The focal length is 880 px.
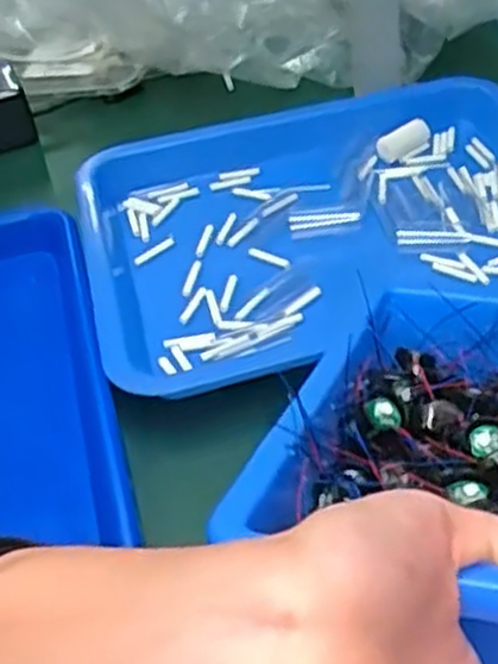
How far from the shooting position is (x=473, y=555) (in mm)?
254

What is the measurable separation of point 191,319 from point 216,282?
38 millimetres

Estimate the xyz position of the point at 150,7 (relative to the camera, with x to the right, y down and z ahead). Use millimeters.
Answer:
(-83, -272, 734)

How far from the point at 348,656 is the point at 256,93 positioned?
24.52 inches

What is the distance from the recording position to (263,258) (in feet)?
1.926

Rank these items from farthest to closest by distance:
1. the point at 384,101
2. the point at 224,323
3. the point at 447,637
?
the point at 384,101 > the point at 224,323 > the point at 447,637

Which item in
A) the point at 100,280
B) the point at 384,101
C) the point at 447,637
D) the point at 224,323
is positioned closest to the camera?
the point at 447,637

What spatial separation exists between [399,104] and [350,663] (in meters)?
0.542

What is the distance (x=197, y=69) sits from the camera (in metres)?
0.760

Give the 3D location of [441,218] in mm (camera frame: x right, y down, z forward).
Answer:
(131, -78, 588)

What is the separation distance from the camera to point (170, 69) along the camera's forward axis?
779mm

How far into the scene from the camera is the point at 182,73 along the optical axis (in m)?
0.771

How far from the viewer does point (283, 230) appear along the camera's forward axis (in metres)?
0.610

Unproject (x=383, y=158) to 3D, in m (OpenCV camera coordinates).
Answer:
(0.102, -0.131, 0.655)

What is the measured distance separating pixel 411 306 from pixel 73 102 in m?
0.415

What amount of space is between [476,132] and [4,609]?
1.749 ft

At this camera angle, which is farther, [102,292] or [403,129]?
[403,129]

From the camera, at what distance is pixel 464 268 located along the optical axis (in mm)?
555

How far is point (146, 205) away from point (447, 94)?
24.6 cm

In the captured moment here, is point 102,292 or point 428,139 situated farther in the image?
point 428,139

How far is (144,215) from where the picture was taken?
638 mm

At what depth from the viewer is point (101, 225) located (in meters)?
0.635
